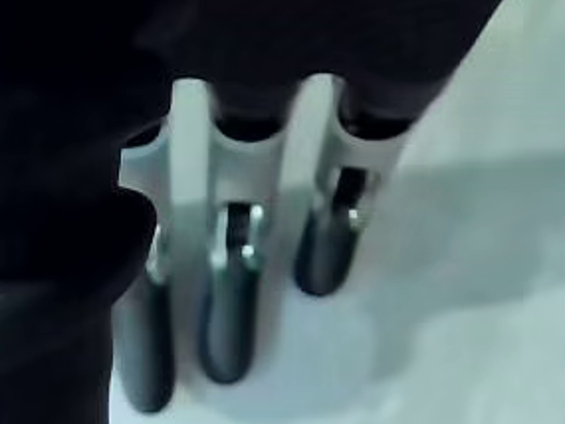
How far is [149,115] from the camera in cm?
6.4

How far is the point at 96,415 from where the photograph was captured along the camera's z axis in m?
0.07

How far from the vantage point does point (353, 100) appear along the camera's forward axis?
0.12 meters

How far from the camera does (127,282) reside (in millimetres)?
64

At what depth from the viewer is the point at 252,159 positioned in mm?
138

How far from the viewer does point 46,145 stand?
0.172ft

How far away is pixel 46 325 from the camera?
55 mm

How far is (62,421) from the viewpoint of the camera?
0.202ft

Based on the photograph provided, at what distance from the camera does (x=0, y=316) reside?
0.05m
